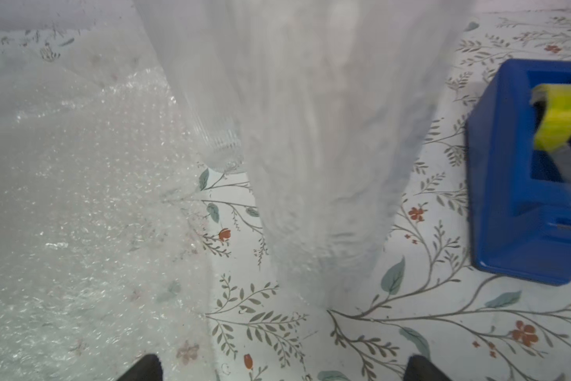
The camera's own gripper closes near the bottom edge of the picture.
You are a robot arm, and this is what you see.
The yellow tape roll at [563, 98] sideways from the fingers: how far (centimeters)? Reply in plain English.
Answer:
The lateral move that lines the hand up with the yellow tape roll at [563, 98] is 18.1 centimeters right.
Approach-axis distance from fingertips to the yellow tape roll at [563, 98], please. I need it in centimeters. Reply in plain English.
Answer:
The forward distance from the fingertips along the gripper's pointing direction to the yellow tape roll at [563, 98] is 12.6 centimeters.
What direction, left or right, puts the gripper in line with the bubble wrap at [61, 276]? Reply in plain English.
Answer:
Measured against the claw, the bubble wrap at [61, 276] lies left.
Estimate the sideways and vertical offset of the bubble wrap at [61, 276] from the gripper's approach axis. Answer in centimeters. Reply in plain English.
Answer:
In gripper coordinates, pointing the fingers straight at the bubble wrap at [61, 276] calls for a shift of 20.9 centimeters left and 6.3 centimeters down.
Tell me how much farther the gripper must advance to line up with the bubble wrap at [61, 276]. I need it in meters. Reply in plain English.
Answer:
Measured along the approach axis, the fingertips are short of the bubble wrap at [61, 276] by 0.133 meters.
